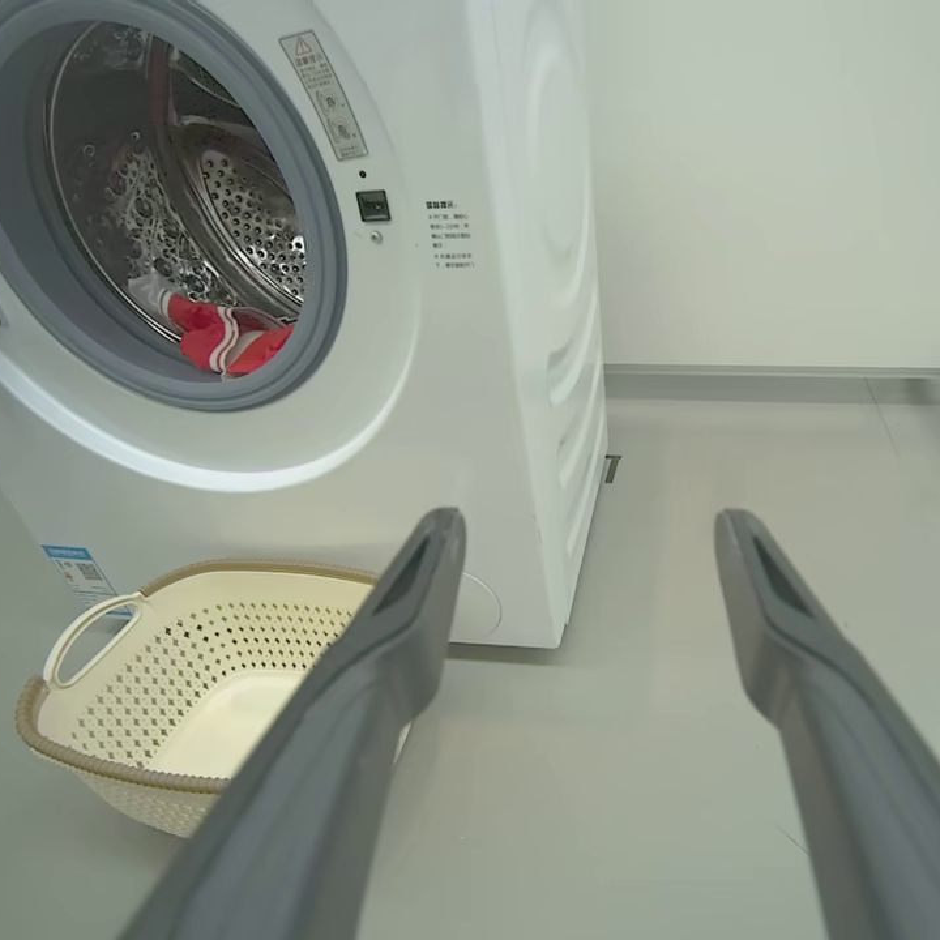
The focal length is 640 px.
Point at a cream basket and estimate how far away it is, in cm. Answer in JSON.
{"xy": [156, 720], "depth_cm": 65.0}
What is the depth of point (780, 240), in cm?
100.6
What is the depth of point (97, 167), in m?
0.587
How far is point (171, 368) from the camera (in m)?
0.619
